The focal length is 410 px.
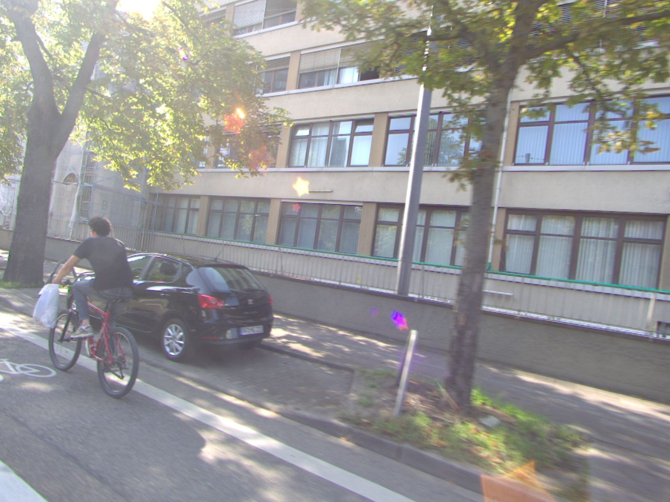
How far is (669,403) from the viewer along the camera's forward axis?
6456mm

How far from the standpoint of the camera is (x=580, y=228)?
606 inches

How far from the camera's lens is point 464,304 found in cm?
445

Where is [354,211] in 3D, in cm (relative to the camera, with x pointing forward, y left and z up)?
(2082, -99, 190)

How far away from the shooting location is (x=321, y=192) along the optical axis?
21355 millimetres

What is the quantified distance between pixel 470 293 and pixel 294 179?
18754 mm

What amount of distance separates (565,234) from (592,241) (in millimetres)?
927

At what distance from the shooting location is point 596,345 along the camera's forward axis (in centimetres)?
709

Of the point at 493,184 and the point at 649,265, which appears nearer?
the point at 493,184

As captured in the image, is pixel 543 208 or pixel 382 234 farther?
pixel 382 234

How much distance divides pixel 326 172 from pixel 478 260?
17.4m

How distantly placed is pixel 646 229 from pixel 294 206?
51.5 feet

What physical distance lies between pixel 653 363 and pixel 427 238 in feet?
39.6

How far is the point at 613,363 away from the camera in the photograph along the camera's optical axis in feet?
22.8

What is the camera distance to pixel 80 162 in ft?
82.9

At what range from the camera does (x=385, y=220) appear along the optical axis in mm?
19953

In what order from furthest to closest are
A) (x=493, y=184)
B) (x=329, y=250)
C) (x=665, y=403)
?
(x=329, y=250) → (x=665, y=403) → (x=493, y=184)

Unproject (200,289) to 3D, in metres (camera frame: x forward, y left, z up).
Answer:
(5.68, 1.85, -0.51)

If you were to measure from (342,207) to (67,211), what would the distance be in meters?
20.4

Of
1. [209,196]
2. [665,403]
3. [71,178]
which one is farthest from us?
[71,178]

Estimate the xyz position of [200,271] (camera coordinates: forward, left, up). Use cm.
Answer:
(592, 193, -29)

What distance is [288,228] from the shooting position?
2292cm

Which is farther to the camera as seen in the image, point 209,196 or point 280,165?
point 209,196
